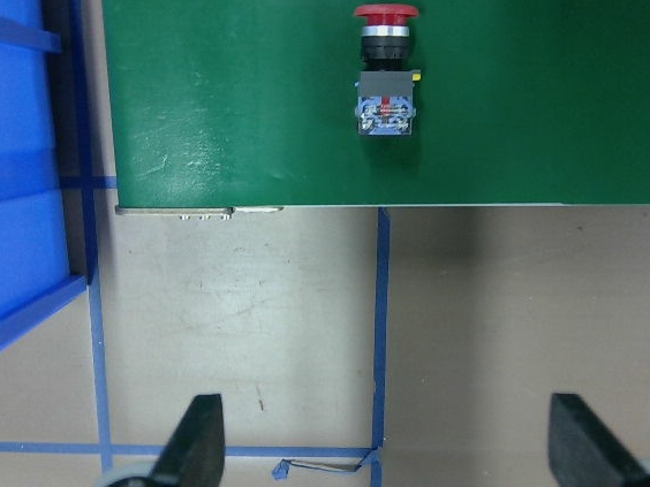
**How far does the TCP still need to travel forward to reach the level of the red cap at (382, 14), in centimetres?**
19.6 centimetres more.

